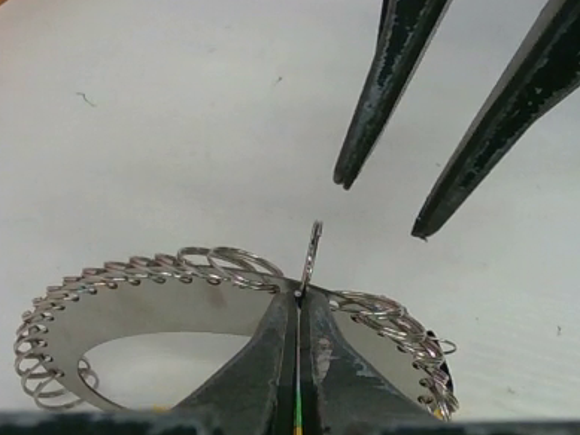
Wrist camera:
From where this photo was taken, how far away is the spot at pixel (533, 253)? Answer in a sentence. -> Seen from the camera, the spot at pixel (533, 253) lies at a depth of 0.274 metres.
Along the viewing direction, how far away is the spot at pixel (33, 280)? Answer in a sentence. -> Seen from the camera, the spot at pixel (33, 280) lies at a depth of 0.256 metres.
For my depth test, please say which of the spot at pixel (97, 358) and the spot at pixel (360, 401) is the farther object. Answer in a sentence. -> Comparing how far the spot at pixel (97, 358) and the spot at pixel (360, 401) are from the camera, the farther is the spot at pixel (97, 358).
ok so the spot at pixel (331, 410) and the spot at pixel (492, 140), which one is further away from the camera in this shot
Answer in a sentence. -> For the spot at pixel (331, 410) versus the spot at pixel (492, 140), the deeper object is the spot at pixel (492, 140).
